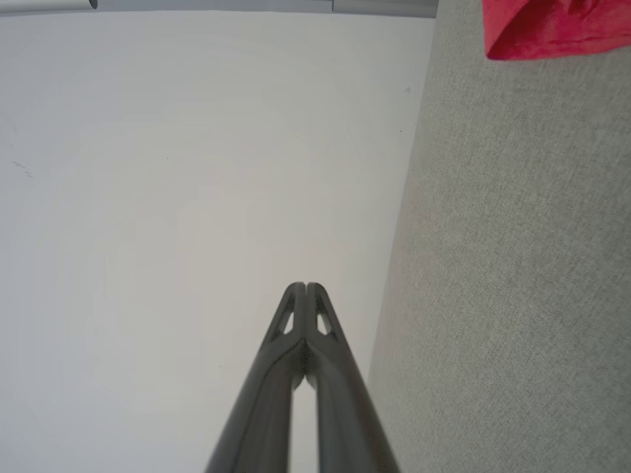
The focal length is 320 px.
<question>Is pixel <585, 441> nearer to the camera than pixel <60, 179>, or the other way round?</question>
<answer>Pixel <585, 441></answer>
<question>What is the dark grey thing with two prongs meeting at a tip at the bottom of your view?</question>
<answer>It is your own gripper, with its two fingers closed together.</answer>
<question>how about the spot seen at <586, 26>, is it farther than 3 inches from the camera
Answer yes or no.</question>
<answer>Yes</answer>
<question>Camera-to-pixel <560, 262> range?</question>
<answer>Roughly 6.1 inches</answer>
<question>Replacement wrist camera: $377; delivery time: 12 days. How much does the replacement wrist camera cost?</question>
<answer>$377</answer>
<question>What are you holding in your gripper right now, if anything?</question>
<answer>Nothing, it's empty</answer>
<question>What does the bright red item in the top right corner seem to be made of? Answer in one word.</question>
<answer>Fabric</answer>
